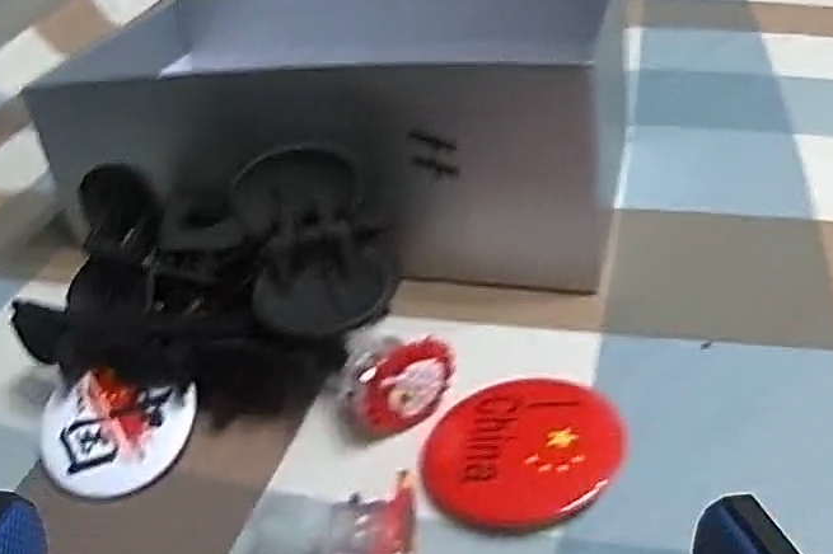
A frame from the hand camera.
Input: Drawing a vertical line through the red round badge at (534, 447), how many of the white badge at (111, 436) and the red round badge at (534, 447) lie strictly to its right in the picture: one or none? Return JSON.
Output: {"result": "none"}
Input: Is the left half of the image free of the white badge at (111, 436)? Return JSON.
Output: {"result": "no"}
